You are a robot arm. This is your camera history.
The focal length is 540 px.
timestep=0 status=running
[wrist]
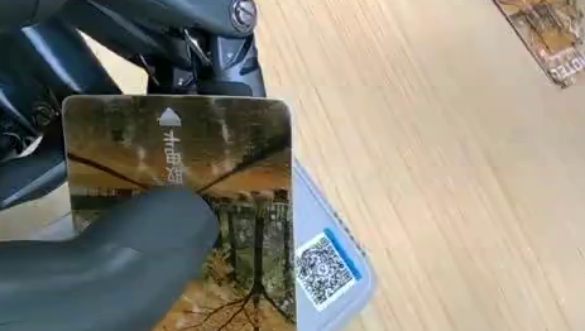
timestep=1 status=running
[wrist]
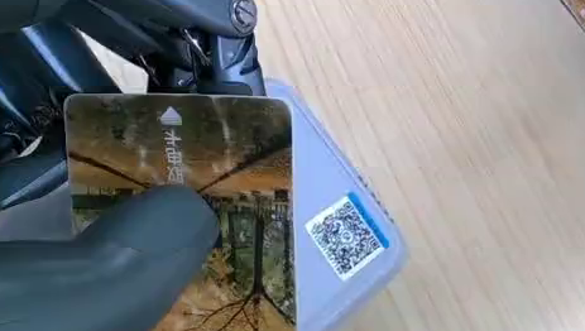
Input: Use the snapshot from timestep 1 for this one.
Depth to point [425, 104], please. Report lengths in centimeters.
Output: 27.0 cm
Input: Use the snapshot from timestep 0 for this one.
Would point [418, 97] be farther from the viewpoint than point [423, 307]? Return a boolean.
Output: True
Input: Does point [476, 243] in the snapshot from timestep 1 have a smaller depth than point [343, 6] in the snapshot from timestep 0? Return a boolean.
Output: True
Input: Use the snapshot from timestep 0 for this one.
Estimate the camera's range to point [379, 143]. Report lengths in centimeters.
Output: 28.2 cm
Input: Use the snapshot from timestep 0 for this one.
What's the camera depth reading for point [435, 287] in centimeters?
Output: 26.4 cm
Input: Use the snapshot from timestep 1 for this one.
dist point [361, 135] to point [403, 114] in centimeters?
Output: 3.0 cm
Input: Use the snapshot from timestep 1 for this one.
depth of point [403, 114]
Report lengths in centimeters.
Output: 26.1 cm
